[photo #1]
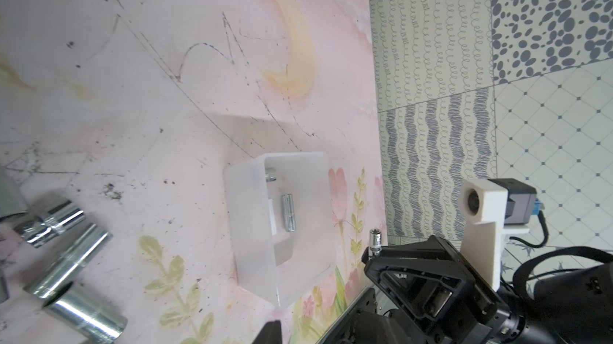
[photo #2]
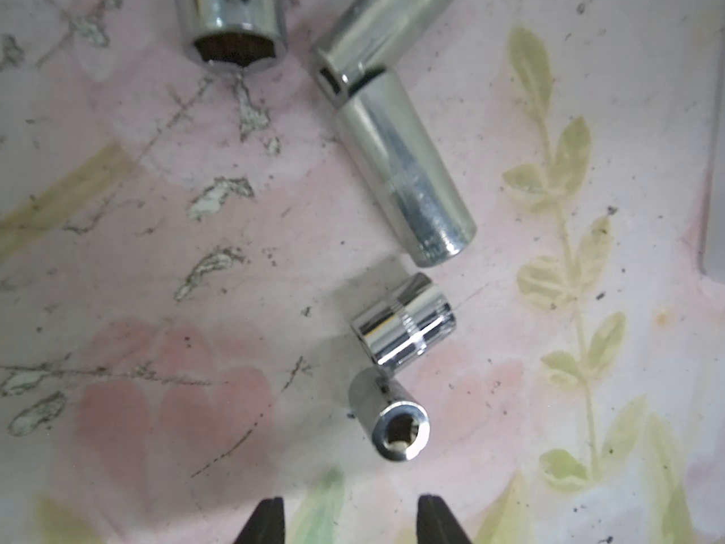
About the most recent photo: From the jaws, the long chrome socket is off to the left as seen in the photo.
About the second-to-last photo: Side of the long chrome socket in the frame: left.
